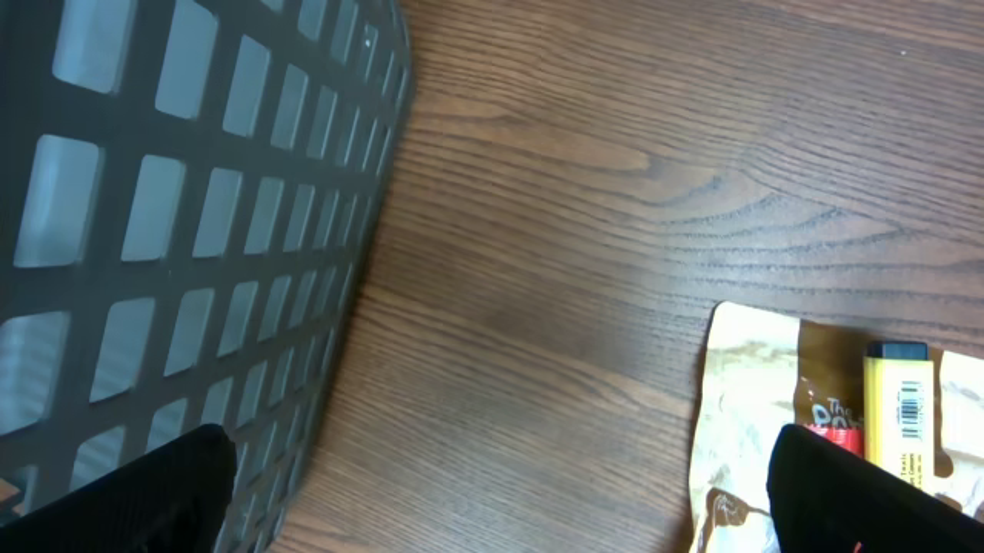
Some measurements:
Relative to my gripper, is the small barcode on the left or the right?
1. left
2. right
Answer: 2
